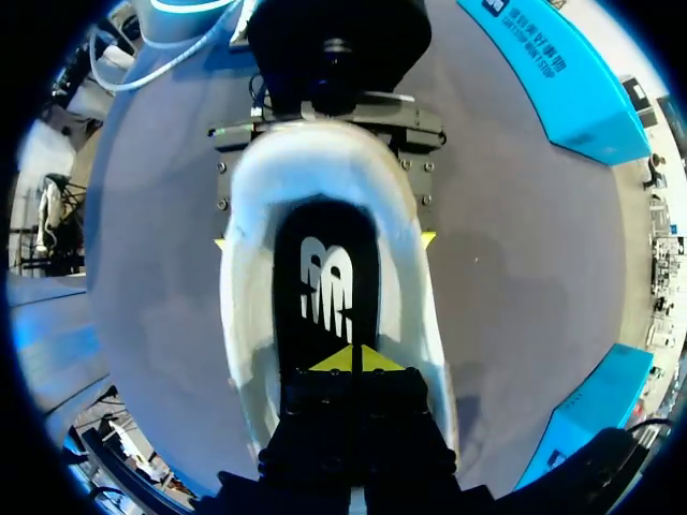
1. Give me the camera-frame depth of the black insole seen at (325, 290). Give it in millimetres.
approx. 122 mm
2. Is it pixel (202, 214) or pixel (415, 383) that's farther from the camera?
pixel (202, 214)
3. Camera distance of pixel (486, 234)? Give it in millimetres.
approx. 173 mm
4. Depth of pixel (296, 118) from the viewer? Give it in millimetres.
approx. 96 mm
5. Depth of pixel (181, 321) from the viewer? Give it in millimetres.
approx. 148 mm
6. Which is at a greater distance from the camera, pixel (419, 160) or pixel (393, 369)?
pixel (419, 160)
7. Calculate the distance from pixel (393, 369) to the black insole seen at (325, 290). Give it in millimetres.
approx. 56 mm
